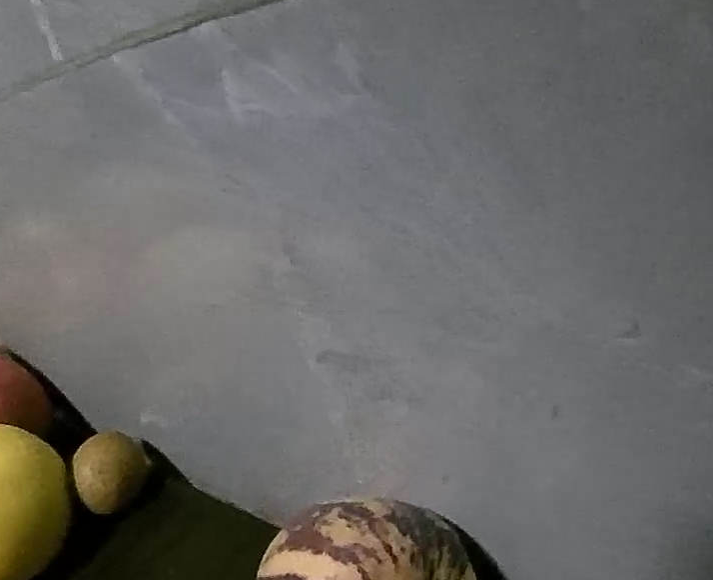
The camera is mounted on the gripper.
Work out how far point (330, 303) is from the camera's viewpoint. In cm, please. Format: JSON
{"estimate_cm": 12.6}
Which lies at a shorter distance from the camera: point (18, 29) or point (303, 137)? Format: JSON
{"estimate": "point (303, 137)"}
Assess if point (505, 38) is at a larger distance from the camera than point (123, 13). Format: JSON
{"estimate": false}
